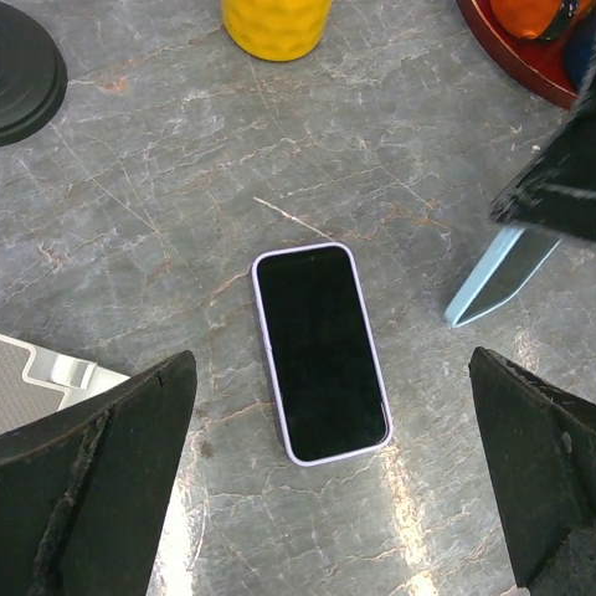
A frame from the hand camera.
If the image is covered over from the top downward, is the phone hidden before the yellow cup?
no
If a scanner read this picture from top to bottom, which of the yellow cup or the phone would get scanned last?
the phone
